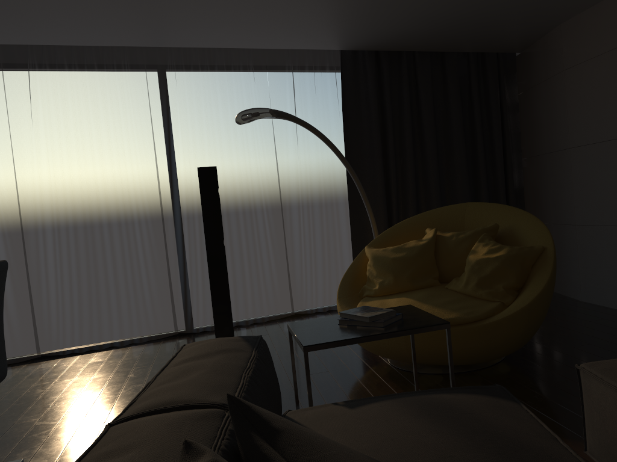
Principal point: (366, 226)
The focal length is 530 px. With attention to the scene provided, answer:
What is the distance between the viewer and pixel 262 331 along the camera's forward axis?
4.81 m

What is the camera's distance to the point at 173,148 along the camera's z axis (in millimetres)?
4828

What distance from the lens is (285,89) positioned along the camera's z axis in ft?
17.2

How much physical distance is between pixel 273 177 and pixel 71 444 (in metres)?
3.03

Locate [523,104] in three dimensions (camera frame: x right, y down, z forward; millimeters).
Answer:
(1670, -1289, 5650)

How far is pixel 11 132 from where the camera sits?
4377mm

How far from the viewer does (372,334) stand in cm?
205

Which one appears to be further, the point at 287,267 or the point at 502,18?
the point at 287,267

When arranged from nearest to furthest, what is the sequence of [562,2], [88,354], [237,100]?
1. [562,2]
2. [88,354]
3. [237,100]

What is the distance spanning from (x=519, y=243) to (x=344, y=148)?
2.10m

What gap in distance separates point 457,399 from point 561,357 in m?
1.91

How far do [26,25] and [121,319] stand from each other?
2.43m

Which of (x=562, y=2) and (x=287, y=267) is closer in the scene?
(x=562, y=2)

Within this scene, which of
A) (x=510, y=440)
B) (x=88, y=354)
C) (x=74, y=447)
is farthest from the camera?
(x=88, y=354)

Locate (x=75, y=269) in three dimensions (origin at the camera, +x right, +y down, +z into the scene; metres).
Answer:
(-2.50, 0.37, 4.54)

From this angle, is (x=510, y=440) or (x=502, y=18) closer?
(x=510, y=440)

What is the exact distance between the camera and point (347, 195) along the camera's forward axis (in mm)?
5039

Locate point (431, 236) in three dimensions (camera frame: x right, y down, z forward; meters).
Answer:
(0.45, 0.08, 3.74)

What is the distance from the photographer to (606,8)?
4.18 meters

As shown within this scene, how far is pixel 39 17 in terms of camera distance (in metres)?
3.53

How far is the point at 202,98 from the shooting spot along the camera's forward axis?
4932 millimetres

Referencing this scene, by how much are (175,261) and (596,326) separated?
3.62 meters

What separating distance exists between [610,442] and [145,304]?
4104 mm
